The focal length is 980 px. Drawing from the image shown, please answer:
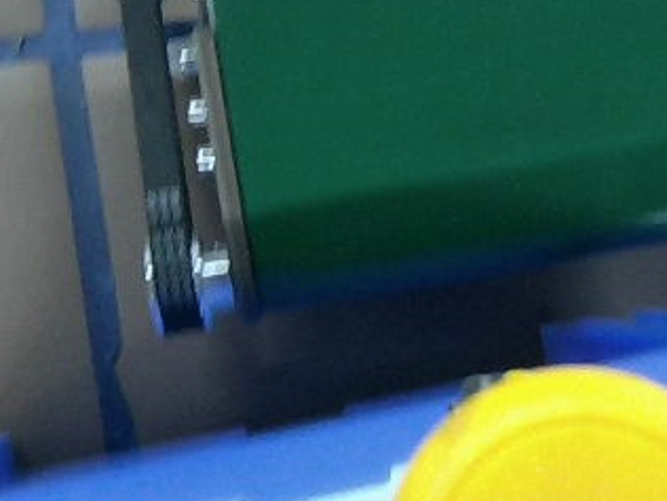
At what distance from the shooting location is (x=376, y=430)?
0.668 feet

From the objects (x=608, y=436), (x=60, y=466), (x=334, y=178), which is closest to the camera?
(x=608, y=436)

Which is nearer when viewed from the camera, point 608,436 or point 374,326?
point 608,436

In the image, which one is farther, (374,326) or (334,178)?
(374,326)

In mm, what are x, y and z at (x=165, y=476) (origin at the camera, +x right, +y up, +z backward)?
(-33, -45, -204)

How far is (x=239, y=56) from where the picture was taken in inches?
10.46

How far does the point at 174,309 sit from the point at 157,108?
6.1cm

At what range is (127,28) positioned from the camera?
312 mm

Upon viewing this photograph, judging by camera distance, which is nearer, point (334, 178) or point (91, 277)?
point (334, 178)

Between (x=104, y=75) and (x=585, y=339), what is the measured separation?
0.178 m

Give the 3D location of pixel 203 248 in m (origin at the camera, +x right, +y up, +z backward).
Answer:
(-0.038, 0.001, -0.302)

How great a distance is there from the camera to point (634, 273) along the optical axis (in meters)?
0.340

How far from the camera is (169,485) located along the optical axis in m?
0.203

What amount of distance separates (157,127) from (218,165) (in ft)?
0.143

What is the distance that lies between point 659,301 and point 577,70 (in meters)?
0.108

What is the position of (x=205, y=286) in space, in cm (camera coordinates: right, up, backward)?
(-3.7, -1.0, -29.6)

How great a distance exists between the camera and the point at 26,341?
32.7 cm

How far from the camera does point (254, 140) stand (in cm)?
26.5

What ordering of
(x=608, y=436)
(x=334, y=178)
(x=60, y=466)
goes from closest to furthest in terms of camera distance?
(x=608, y=436) < (x=334, y=178) < (x=60, y=466)

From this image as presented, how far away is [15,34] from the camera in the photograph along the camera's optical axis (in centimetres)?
33.3

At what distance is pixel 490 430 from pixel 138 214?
238 millimetres

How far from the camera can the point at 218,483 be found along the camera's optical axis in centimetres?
20.2

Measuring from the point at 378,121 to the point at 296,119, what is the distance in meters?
0.022
